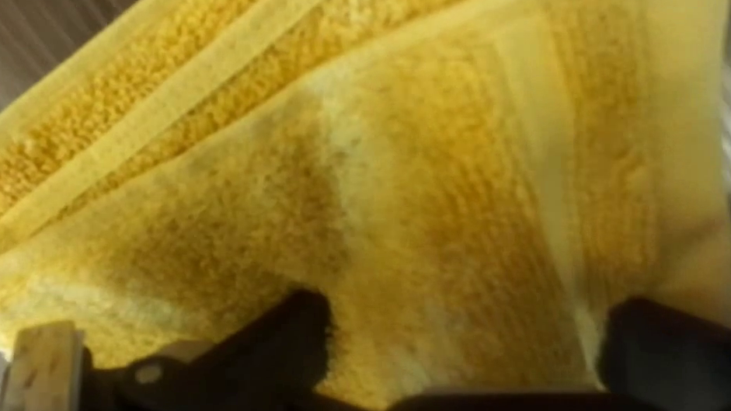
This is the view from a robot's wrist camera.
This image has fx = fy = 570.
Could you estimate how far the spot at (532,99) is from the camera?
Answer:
About 0.121 metres
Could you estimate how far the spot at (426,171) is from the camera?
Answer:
About 0.126 metres
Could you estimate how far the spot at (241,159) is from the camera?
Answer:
About 0.126 metres
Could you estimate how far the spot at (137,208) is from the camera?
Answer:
About 0.129 metres
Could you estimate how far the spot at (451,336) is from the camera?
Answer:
About 0.141 metres
